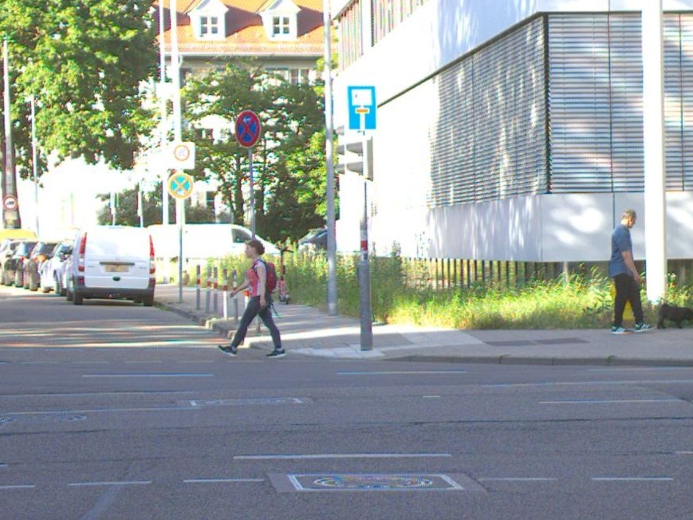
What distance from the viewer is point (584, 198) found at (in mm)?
46857

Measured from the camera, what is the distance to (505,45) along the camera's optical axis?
5555 centimetres

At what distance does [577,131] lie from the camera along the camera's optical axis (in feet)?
154

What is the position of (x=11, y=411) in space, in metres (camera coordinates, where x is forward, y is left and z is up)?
(24.30, 2.96, -1.34)

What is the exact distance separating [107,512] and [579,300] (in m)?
26.4

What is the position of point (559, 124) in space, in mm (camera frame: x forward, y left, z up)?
(48371, -3773, 2395)

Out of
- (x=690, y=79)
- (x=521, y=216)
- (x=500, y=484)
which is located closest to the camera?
(x=500, y=484)

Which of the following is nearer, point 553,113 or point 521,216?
point 553,113

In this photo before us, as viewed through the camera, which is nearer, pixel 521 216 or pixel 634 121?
pixel 634 121

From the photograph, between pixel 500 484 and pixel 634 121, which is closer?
pixel 500 484

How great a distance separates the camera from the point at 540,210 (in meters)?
50.2

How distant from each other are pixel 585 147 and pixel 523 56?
6.44 metres

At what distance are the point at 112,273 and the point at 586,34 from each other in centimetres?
1899

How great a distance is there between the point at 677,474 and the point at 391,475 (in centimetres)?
183

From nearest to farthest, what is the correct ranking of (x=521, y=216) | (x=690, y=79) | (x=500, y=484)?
(x=500, y=484) → (x=690, y=79) → (x=521, y=216)

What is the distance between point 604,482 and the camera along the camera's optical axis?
16774 millimetres

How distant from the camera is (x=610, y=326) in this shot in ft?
132

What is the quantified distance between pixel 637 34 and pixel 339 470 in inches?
1189

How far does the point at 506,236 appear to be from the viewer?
5539 cm

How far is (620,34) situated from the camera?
46996 millimetres

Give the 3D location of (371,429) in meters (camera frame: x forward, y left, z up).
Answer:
(21.15, -0.19, -1.30)

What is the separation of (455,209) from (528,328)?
23524 millimetres

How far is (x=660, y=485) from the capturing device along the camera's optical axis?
1669 centimetres
